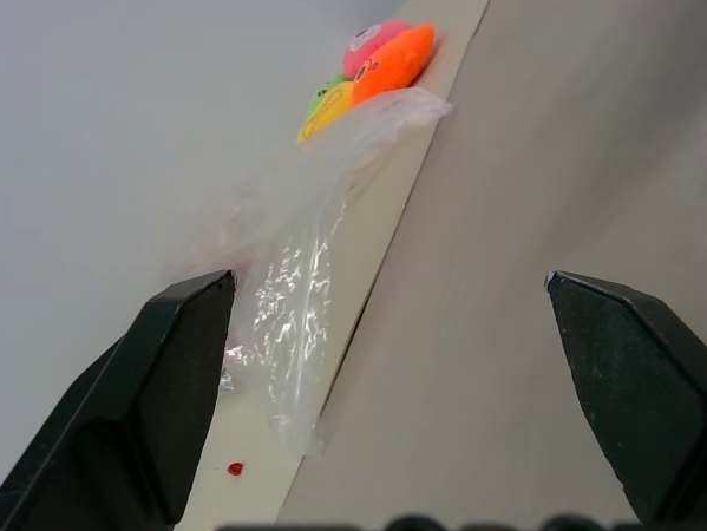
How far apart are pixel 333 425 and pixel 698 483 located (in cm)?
18.6

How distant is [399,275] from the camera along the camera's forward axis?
266mm

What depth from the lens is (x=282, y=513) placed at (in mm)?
224

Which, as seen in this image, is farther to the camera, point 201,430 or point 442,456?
point 442,456

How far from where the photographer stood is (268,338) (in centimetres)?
26.1

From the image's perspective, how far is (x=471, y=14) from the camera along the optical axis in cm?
43.9

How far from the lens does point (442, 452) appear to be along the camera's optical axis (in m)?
0.166

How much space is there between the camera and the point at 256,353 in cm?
26.6

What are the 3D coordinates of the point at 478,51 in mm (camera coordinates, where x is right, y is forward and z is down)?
(100, 369, -171)

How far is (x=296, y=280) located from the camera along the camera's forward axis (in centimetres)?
26.2

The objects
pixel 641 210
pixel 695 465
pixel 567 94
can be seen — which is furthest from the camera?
pixel 567 94

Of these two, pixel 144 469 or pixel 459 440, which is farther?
pixel 459 440

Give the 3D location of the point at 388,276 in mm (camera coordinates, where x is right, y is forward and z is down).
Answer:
(21, 274, 7)

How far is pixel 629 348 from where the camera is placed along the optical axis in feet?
0.248

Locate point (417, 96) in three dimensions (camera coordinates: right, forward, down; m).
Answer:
(0.046, 0.337, -0.123)

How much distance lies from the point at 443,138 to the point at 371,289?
125 mm

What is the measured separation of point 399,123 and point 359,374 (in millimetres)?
165

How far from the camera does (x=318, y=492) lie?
0.212 metres

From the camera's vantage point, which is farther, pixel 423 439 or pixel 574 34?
pixel 574 34

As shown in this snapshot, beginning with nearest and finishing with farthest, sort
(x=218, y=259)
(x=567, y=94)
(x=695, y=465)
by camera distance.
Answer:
(x=695, y=465) → (x=567, y=94) → (x=218, y=259)

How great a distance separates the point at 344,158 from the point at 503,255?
145mm

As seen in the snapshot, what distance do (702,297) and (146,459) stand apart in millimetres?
138

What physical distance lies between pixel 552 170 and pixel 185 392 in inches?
7.34
